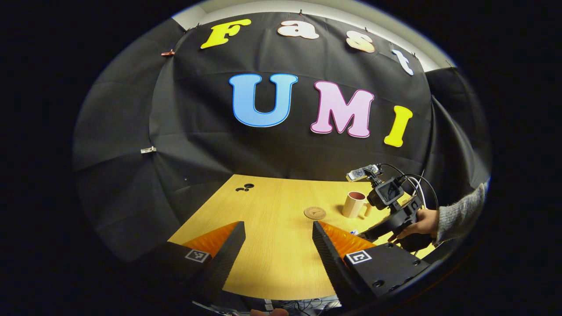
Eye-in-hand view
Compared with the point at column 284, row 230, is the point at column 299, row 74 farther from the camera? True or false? true
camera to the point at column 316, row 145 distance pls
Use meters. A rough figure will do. 0.72
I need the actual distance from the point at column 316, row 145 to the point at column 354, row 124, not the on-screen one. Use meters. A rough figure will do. 0.25
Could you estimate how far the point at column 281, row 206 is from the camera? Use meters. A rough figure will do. 0.56
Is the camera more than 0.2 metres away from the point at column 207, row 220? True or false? true
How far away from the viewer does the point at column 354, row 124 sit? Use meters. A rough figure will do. 0.66
